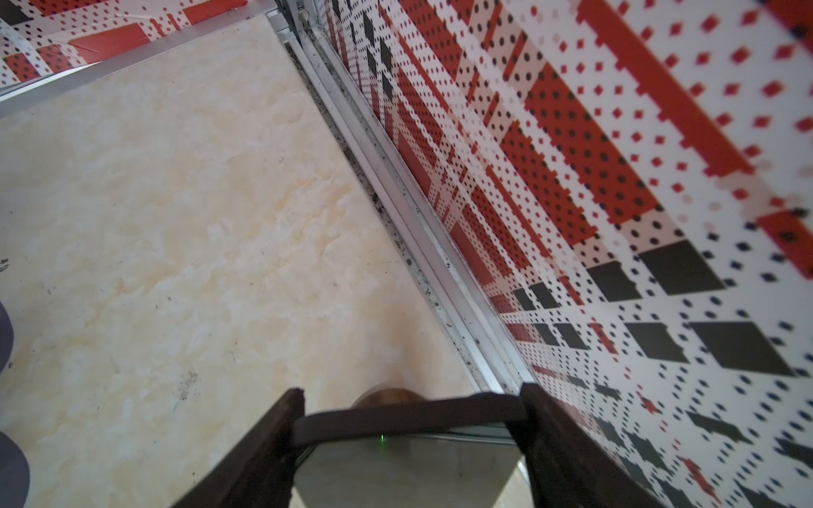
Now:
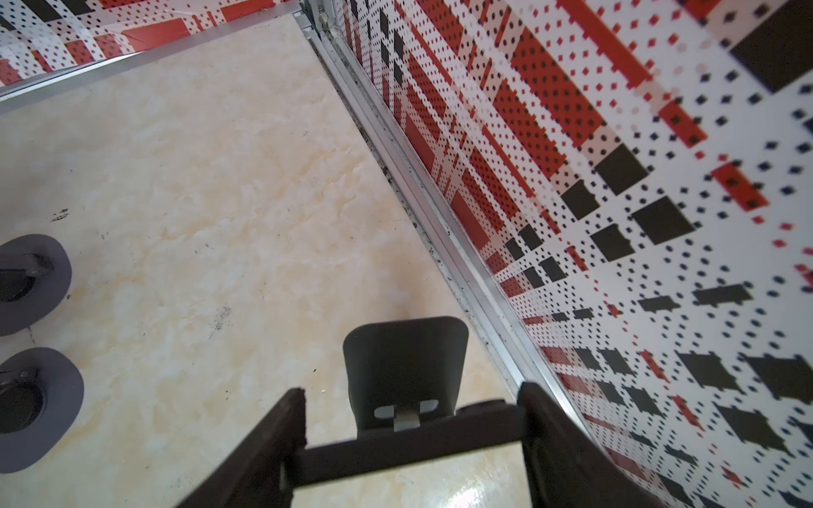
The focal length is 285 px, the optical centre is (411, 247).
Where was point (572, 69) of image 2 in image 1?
[615, 129]
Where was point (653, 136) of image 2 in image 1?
[742, 246]
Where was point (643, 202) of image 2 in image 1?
[711, 316]
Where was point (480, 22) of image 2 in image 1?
[484, 46]
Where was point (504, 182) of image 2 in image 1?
[512, 231]
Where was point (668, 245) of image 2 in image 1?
[744, 376]
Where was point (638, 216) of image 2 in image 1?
[700, 328]
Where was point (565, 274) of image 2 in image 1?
[587, 347]
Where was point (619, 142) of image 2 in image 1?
[681, 237]
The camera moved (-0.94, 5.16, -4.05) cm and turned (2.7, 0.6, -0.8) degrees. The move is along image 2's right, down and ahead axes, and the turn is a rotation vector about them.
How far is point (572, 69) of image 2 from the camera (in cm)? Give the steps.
In image 1: (615, 129)
Lens distortion: small, but non-square pixels can throw off triangulation
Estimated depth ~ 14.5 cm
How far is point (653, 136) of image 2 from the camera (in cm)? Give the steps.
In image 1: (742, 246)
Lens distortion: small
Without the rotation = (742, 246) rotated by (-2.7, -0.6, 0.8) degrees = (735, 264)
Parallax in y = 264 - 136 = 128 px
Pixels from centre = 264 - 247 = 17 px
Depth = (focal length * move down - pixels from centre * move ahead) / parallax = (285 * 5.16 - 17 * (-4.05)) / 128 = (1470.6 - (-68.85)) / 128 = 1539.45 / 128 = 12.0 cm
